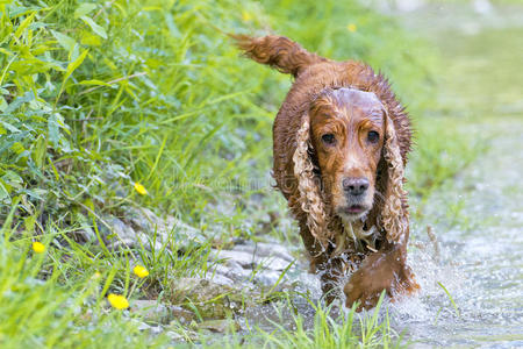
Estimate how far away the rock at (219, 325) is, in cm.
640.2
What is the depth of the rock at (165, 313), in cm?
641.4
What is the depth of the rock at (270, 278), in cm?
780.1
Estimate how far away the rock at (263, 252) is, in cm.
868.0
